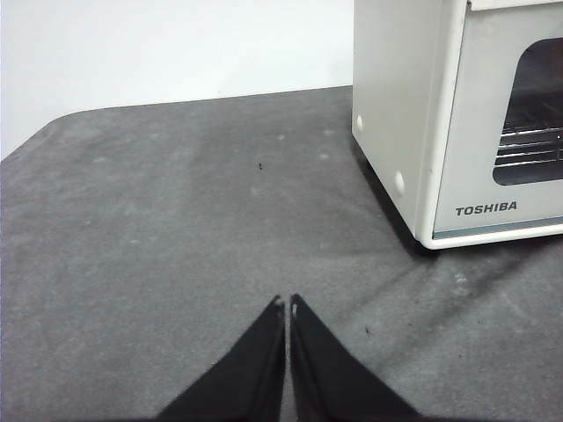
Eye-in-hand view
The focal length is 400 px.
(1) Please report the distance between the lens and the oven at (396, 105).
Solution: 28.6 centimeters
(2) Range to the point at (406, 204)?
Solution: 29.0 centimeters
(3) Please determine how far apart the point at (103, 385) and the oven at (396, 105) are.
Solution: 26.2 centimeters
